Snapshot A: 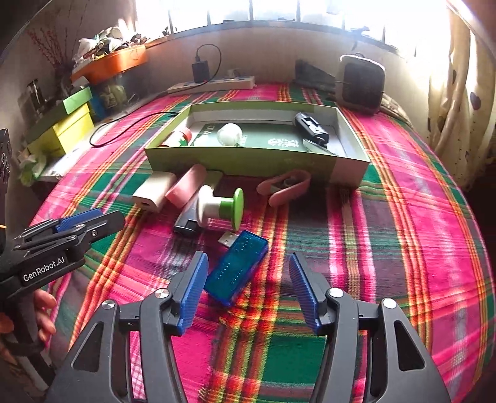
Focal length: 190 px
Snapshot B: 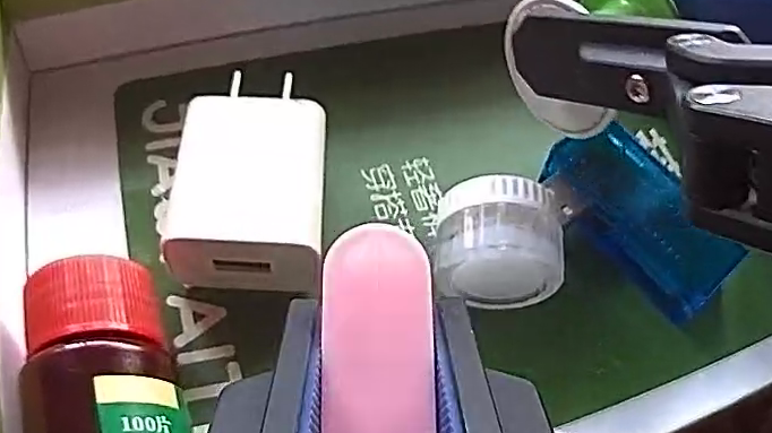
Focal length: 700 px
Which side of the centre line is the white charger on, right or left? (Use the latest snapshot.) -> Left.
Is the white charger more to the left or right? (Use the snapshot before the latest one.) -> Left.
